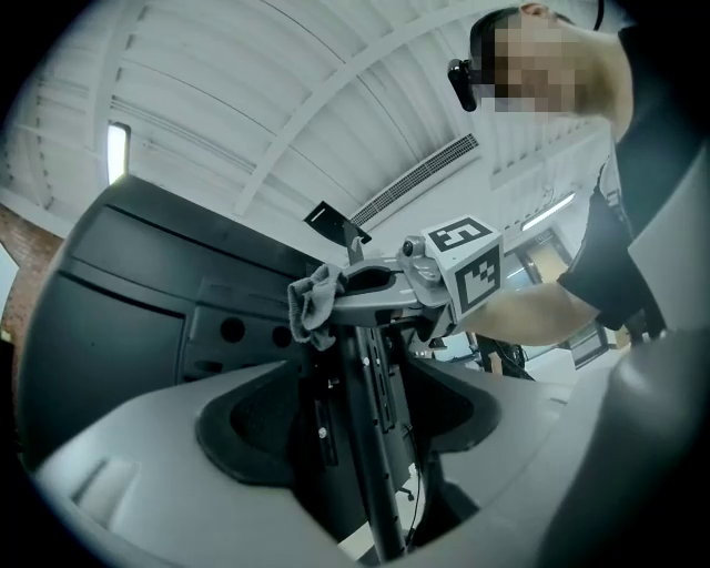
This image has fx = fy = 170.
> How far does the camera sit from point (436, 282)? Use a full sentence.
In this image, the depth of point (436, 282) is roughly 15 centimeters.
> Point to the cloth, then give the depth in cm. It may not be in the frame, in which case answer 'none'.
(311, 298), 15 centimeters
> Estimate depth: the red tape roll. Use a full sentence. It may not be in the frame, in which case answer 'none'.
none
